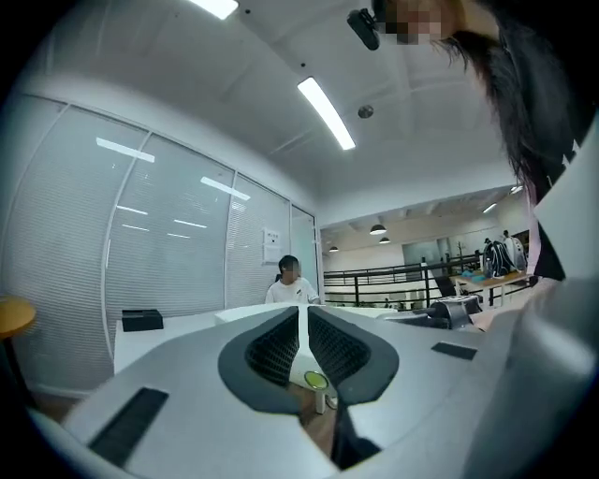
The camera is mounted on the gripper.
depth reading for pixel (410,175) = 2.15 meters
pixel (201,175) camera range = 1.20 meters
farther one between pixel (236,123) and pixel (381,210) = Pixel (381,210)
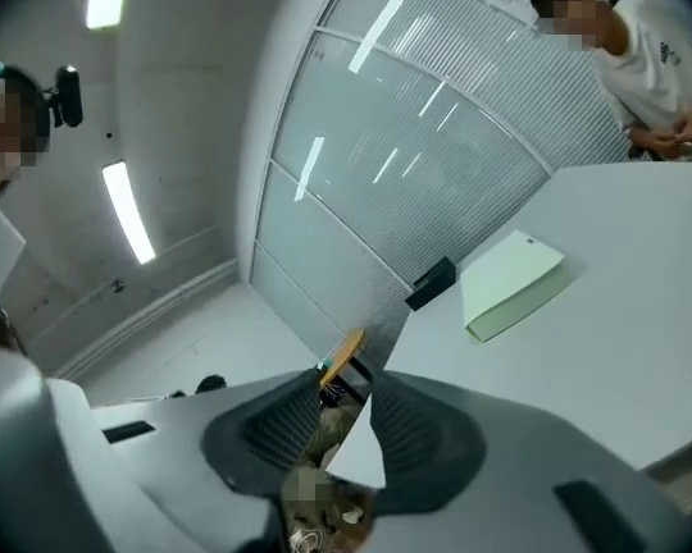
depth reading for pixel (319,151) = 1.16 meters
pixel (519,329) camera range = 0.29 meters
farther one between pixel (383,297) and pixel (209,184) = Pixel (209,184)
